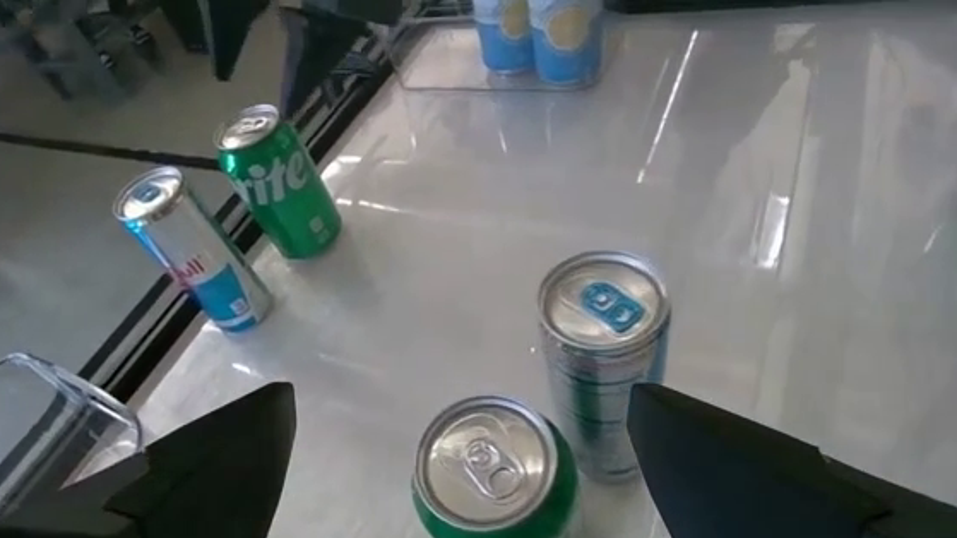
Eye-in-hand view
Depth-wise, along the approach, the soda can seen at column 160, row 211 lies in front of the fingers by 271 mm.
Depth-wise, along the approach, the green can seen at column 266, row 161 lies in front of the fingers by 338 mm.
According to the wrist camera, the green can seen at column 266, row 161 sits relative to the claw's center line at 20 mm up.
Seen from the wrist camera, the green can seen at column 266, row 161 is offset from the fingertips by 129 mm to the left.
